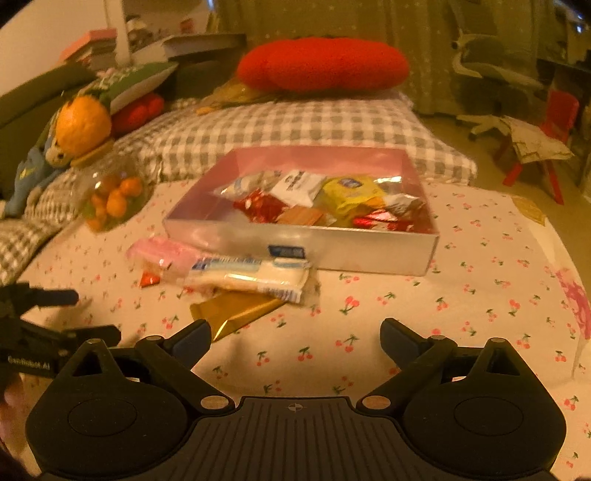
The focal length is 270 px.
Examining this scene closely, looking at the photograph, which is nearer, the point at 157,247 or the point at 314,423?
the point at 314,423

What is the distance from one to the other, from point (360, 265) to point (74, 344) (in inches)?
9.42

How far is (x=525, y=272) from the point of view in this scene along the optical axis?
0.686 ft

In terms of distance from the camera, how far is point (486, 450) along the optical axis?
0.034 meters

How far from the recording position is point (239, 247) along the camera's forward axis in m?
0.246

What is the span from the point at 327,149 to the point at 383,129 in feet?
0.305

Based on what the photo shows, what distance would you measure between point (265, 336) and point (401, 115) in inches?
15.58

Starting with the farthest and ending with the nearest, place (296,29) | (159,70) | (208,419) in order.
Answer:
1. (296,29)
2. (159,70)
3. (208,419)

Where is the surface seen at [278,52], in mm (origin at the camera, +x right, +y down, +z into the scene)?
(-34, -379, 415)

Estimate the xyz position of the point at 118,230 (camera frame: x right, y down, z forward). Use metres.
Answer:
(-0.272, -0.037, 0.358)

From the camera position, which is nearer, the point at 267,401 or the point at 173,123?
the point at 267,401

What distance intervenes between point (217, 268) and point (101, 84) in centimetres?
71.2

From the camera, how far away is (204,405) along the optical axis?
5.5cm

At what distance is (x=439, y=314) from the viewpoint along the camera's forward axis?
7.74 inches

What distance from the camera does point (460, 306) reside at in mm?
198

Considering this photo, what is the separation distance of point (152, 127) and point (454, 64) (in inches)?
65.28

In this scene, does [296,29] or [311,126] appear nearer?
[311,126]

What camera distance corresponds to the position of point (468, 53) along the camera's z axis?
105.7 centimetres

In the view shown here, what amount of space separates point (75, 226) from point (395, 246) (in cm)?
50.9

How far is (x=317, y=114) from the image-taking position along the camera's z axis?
1.311ft

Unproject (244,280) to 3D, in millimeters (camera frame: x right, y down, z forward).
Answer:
(-39, 19, 202)

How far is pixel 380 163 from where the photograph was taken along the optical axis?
35.8 cm

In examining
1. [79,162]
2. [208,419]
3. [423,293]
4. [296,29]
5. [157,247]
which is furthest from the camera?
[296,29]
